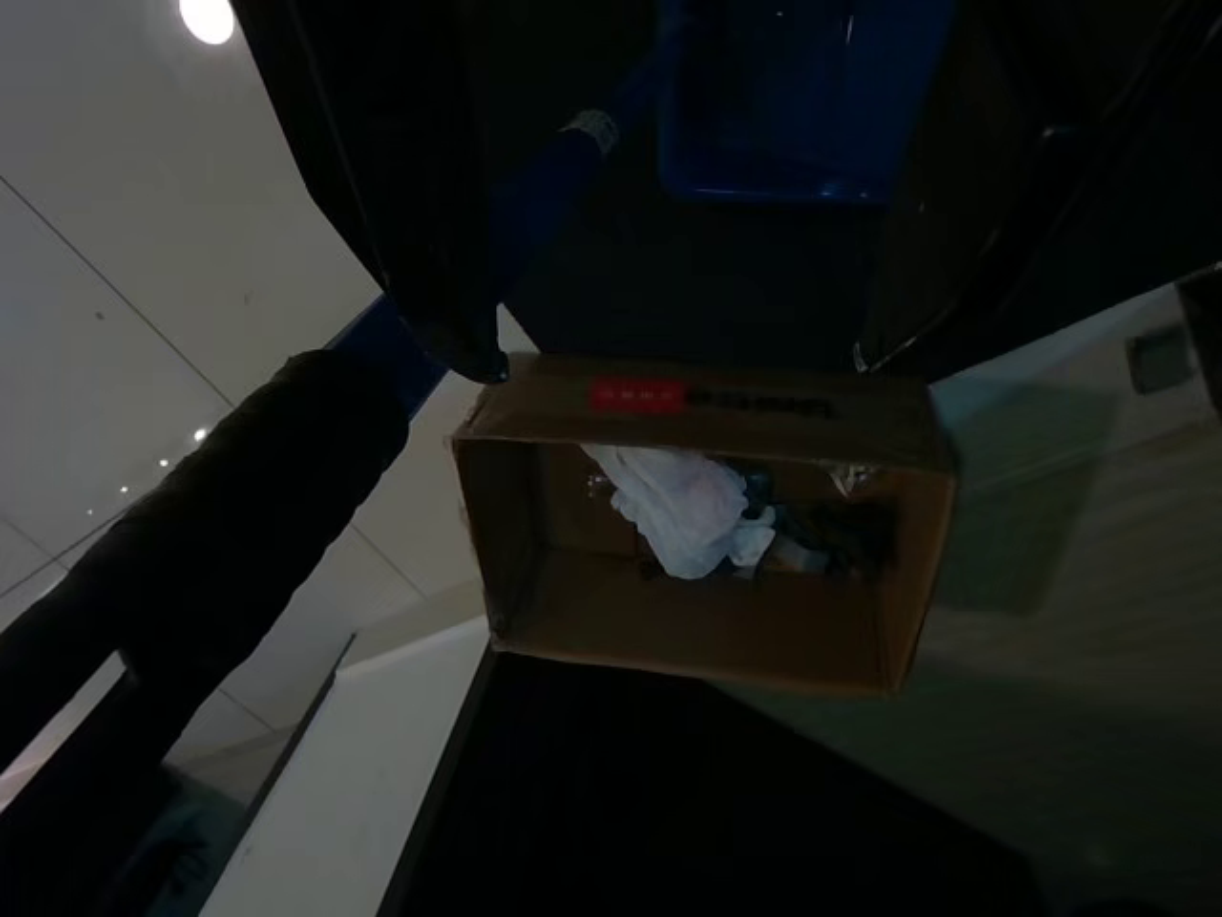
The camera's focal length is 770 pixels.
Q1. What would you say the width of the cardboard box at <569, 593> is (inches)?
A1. roughly 11.8 inches

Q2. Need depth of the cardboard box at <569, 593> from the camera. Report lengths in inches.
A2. I'd say 33.1 inches.

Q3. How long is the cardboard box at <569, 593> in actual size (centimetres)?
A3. It's about 41.9 centimetres long.

